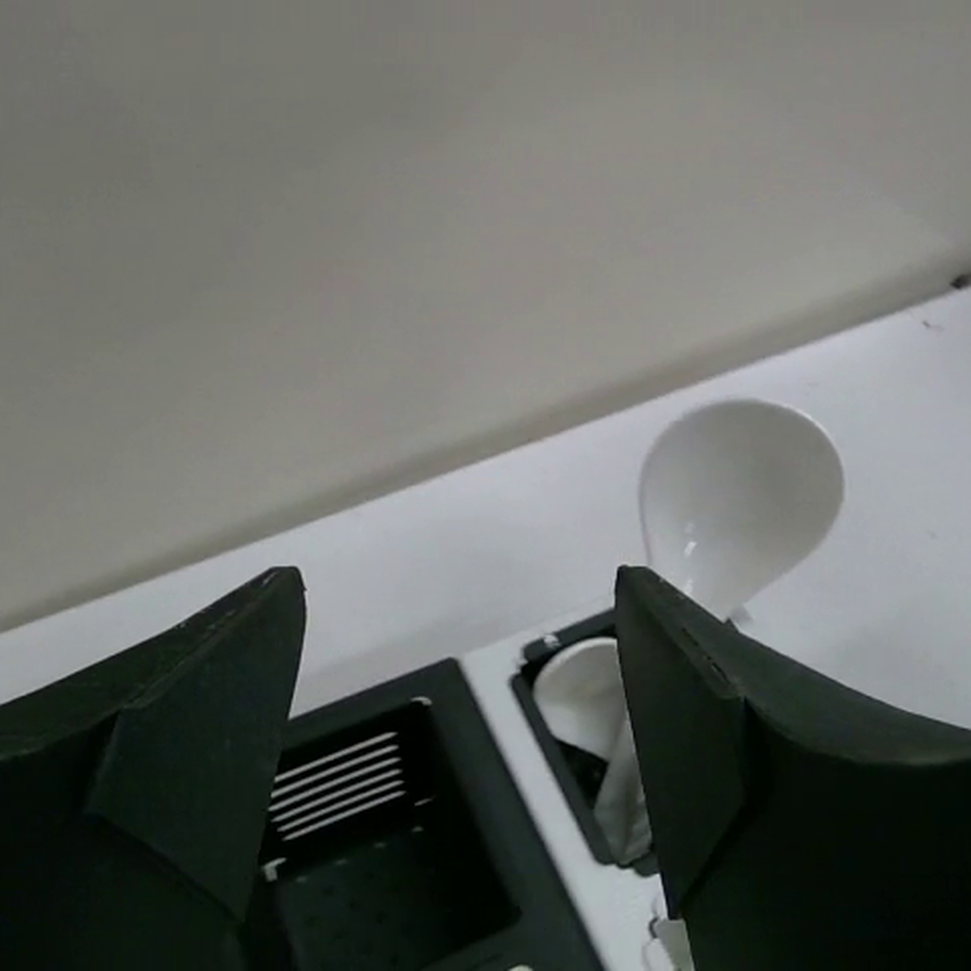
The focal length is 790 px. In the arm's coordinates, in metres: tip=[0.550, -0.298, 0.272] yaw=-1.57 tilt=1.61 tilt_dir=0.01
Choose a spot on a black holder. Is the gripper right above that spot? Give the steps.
Black holder: pixel (488, 767)
Where the gripper would land: (441, 910)
Error right in the image ≈ 0.013 m
Error up in the image ≈ 0.017 m
Image right, in the arm's axes = (cos(yaw), sin(yaw)) = (cos(-1.57), sin(-1.57)) = (0.001, -1.000)
Image up, in the arm's axes = (-sin(yaw), cos(yaw)) = (1.000, 0.001)
Move = error right × image right + error up × image up = 0.013 × (0.001, -1.000) + 0.017 × (1.000, 0.001) = (0.017, -0.013) m
Target = tip + move = (0.550, -0.298) + (0.017, -0.013) = (0.567, -0.311) m
Distance to move = √(0.017² + (-0.013)²) = 0.021 m
Lined up (within 0.02 m)? 0.021 ≥ 0.02, so no
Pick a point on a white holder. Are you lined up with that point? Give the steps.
White holder: pixel (581, 692)
Where the gripper would land: (441, 910)
Error right in the image ≈ 0.047 m
Error up in the image ≈ 0.049 m
Image right, in the arm's axes = (cos(yaw), sin(yaw)) = (cos(-1.57), sin(-1.57)) = (0.001, -1.000)
Image up, in the arm's axes = (-sin(yaw), cos(yaw)) = (1.000, 0.001)
Move = error right × image right + error up × image up = 0.047 × (0.001, -1.000) + 0.049 × (1.000, 0.001) = (0.049, -0.047) m
Target = tip + move = (0.550, -0.298) + (0.049, -0.047) = (0.599, -0.345) m
Distance to move = √(0.049² + (-0.047)²) = 0.068 m
Lined up (within 0.02 m)? 0.068 ≥ 0.02, so no
